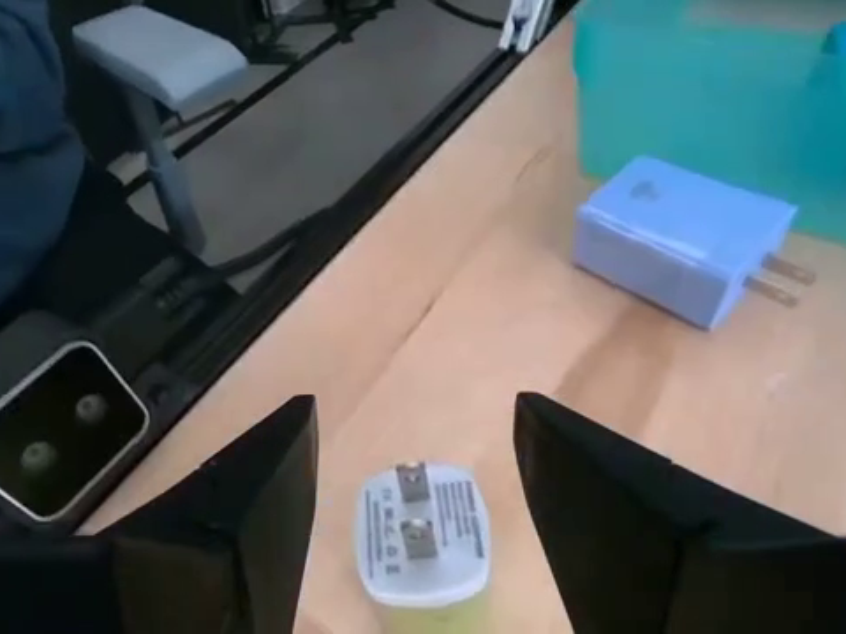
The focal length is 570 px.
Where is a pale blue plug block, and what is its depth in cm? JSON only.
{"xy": [688, 238], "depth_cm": 18.8}
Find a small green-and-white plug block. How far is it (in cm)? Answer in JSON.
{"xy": [418, 541], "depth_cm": 12.5}
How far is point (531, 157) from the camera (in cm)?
27.3
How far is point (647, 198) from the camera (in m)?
0.20
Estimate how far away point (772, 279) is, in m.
0.20
